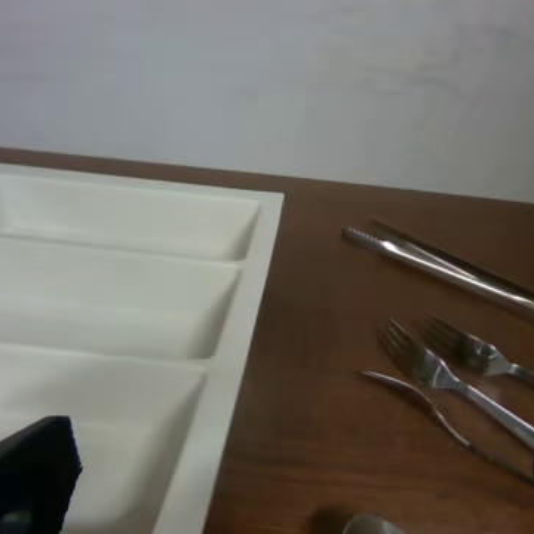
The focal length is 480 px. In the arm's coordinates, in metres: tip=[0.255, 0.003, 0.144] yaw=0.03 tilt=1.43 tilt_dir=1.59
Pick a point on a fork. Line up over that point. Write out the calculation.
Fork: at (462, 346)
Where the gripper would land: below the image
Gap right in the image ≈ 0.130 m
Gap up in the image ≈ 0.204 m
Image right, in the arm's axes = (cos(yaw), sin(yaw)) = (cos(0.03), sin(0.03)) = (1.000, 0.030)
Image up, in the arm's axes = (-sin(yaw), cos(yaw)) = (-0.030, 1.000)
Move = gap right × image right + gap up × image up = 0.130 × (1.000, 0.030) + 0.204 × (-0.030, 1.000) = (0.124, 0.208) m
Goal = tip + move = (0.255, 0.003) + (0.124, 0.208) = (0.379, 0.211) m
Length of the move = √(0.124² + 0.208²) = 0.242 m
Already lined up (within 0.02 m)? 0.242 ≥ 0.02, so no
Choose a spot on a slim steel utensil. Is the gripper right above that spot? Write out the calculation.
Slim steel utensil: at (399, 245)
Where the gripper would land: below the image
Gap right in the image ≈ 0.107 m
Gap up in the image ≈ 0.348 m
Image right, in the arm's axes = (cos(yaw), sin(yaw)) = (cos(0.03), sin(0.03)) = (1.000, 0.030)
Image up, in the arm's axes = (-sin(yaw), cos(yaw)) = (-0.030, 1.000)
Move = gap right × image right + gap up × image up = 0.107 × (1.000, 0.030) + 0.348 × (-0.030, 1.000) = (0.097, 0.351) m
Goal = tip + move = (0.255, 0.003) + (0.097, 0.351) = (0.352, 0.354) m
Length of the move = √(0.097² + 0.351²) = 0.364 m
Lined up (within 0.02 m)? 0.364 ≥ 0.02, so no
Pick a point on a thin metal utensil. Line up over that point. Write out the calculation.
Thin metal utensil: at (399, 384)
Where the gripper would land: below the image
Gap right in the image ≈ 0.079 m
Gap up in the image ≈ 0.169 m
Image right, in the arm's axes = (cos(yaw), sin(yaw)) = (cos(0.03), sin(0.03)) = (1.000, 0.030)
Image up, in the arm's axes = (-sin(yaw), cos(yaw)) = (-0.030, 1.000)
Move = gap right × image right + gap up × image up = 0.079 × (1.000, 0.030) + 0.169 × (-0.030, 1.000) = (0.074, 0.171) m
Goal = tip + move = (0.255, 0.003) + (0.074, 0.171) = (0.329, 0.174) m
Length of the move = √(0.074² + 0.171²) = 0.186 m
Already lined up (within 0.02 m)? 0.186 ≥ 0.02, so no
